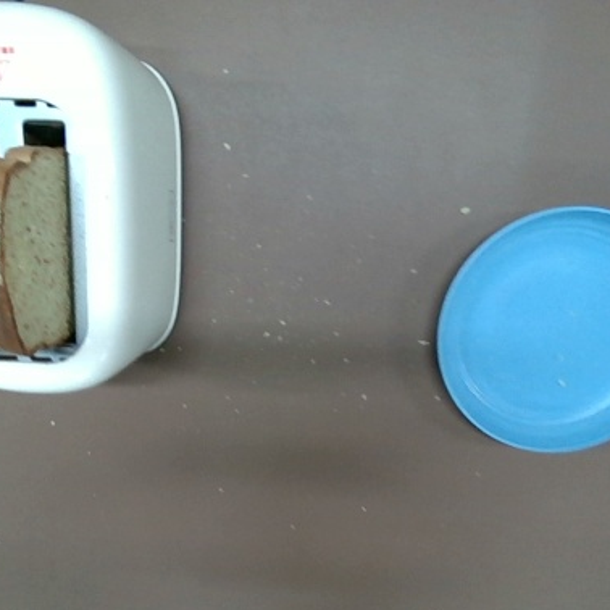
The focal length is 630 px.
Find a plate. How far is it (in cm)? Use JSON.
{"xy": [565, 318], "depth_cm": 50.8}
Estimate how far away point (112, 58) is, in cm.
35.2
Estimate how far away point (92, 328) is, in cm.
37.9
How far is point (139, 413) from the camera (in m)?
0.565
